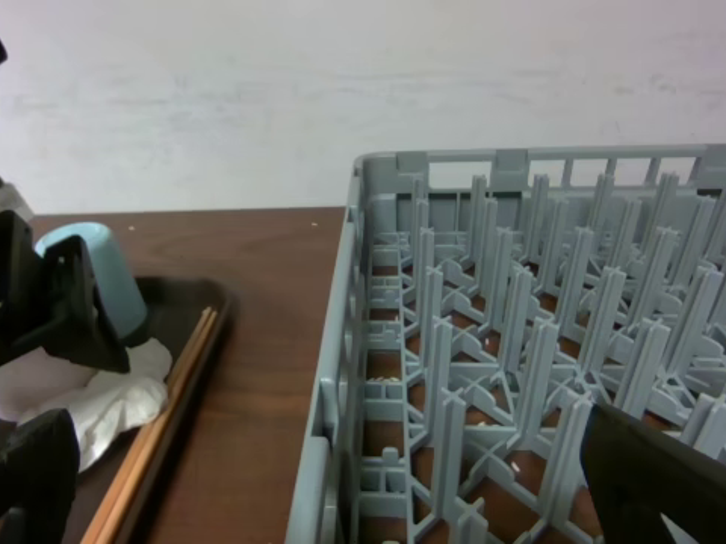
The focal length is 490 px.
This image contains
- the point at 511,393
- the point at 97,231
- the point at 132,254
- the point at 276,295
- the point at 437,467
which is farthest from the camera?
the point at 132,254

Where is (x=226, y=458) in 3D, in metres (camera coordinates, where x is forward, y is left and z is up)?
(0.290, 0.083, -0.112)

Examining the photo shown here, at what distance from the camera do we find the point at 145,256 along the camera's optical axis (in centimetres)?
51.7

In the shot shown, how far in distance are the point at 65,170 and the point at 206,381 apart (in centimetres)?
42.6

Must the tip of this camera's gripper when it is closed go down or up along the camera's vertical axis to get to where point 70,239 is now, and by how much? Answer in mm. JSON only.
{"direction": "up", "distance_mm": 51}

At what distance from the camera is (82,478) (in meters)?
0.086

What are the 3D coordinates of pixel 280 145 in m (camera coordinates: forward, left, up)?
(0.582, 0.099, 0.151)

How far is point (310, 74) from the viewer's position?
541 mm

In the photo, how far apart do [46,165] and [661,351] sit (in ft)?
2.230

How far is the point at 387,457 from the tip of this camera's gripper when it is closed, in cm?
18.9

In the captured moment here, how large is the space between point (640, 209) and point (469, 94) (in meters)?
0.212

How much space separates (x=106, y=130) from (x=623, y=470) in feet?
2.114

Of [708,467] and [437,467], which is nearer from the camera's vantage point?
[708,467]

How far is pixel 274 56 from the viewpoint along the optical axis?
20.98 inches

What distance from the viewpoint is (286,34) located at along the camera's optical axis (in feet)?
1.708

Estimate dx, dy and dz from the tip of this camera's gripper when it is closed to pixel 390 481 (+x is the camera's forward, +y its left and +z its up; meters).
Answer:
(0.167, -0.021, -0.077)

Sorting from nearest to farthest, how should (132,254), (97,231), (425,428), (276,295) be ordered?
1. (425,428)
2. (97,231)
3. (276,295)
4. (132,254)

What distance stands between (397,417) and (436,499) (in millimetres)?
67

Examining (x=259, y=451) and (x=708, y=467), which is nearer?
(x=708, y=467)

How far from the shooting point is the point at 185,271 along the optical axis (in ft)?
1.604

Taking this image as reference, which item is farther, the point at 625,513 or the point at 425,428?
the point at 425,428

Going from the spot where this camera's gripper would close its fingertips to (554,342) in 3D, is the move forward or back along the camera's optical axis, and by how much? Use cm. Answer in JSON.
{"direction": "forward", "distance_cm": 15.8}

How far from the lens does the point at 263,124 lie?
22.44 inches

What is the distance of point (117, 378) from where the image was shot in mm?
318

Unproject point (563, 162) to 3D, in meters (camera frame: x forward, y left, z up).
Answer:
(0.519, -0.206, 0.114)

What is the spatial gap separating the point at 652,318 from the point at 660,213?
4.51 inches

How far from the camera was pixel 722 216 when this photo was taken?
45.6cm
